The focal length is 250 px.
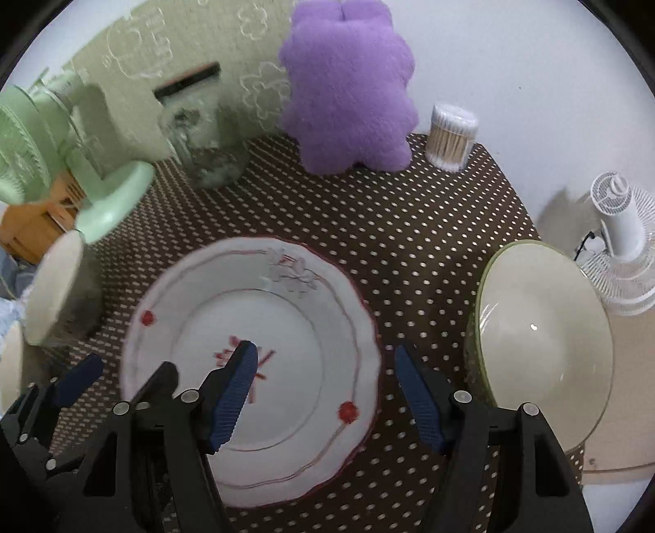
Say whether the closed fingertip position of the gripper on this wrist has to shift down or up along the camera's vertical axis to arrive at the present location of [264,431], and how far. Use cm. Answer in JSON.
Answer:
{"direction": "down", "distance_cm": 5.7}

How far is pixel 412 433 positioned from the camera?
0.433 ft

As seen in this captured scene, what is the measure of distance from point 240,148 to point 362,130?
5.19 inches

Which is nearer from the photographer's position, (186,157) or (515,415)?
(515,415)

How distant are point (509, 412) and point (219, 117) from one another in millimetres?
287

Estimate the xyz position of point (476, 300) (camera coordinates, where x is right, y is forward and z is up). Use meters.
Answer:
(0.070, 0.102, -0.009)

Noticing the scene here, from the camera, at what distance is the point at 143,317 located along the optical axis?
148 mm

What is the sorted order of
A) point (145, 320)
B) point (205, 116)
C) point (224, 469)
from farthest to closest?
point (205, 116) > point (145, 320) > point (224, 469)

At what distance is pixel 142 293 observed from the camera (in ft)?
0.639

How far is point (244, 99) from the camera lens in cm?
26.6

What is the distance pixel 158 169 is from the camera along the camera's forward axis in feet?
1.011

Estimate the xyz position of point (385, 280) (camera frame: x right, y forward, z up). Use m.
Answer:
(0.046, 0.189, 0.000)

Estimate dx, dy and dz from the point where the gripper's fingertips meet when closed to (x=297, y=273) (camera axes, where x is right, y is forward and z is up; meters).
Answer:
(-0.019, 0.034, 0.041)

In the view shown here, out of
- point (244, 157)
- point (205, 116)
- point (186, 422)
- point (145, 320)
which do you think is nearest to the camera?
point (186, 422)

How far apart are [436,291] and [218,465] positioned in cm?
19.3

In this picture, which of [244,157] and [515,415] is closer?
[515,415]

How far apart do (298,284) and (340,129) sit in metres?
0.150

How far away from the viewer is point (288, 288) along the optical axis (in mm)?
169

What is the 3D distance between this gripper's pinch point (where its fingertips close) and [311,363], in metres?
0.029

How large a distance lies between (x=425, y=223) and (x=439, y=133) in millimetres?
113

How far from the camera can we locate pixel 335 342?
0.146m

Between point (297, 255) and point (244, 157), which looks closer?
point (297, 255)

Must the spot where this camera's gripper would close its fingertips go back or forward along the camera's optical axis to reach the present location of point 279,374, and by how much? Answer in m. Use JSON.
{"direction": "forward", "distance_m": 0.021}

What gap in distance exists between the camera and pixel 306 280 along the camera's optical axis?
16.1 centimetres

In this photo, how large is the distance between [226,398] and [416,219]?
0.206 meters

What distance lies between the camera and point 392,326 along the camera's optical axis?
169mm

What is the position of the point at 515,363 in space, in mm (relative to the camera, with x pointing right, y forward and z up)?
(127, 127, -56)
